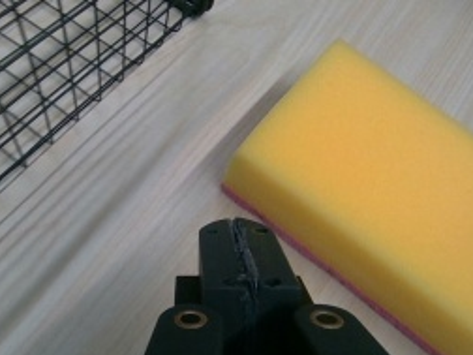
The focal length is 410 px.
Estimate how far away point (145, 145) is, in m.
0.161
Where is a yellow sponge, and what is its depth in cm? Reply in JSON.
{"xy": [391, 194], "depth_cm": 13.5}
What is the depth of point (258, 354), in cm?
7.9
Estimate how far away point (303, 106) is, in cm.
14.3
